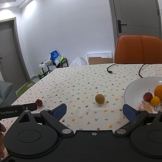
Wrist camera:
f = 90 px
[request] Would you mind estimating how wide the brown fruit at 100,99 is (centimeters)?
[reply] 2.6 centimeters
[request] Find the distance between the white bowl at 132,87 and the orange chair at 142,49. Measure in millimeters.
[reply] 489 millimeters
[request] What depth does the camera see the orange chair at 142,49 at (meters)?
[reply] 0.576 meters
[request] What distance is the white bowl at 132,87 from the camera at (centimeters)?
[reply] 23.2 centimeters
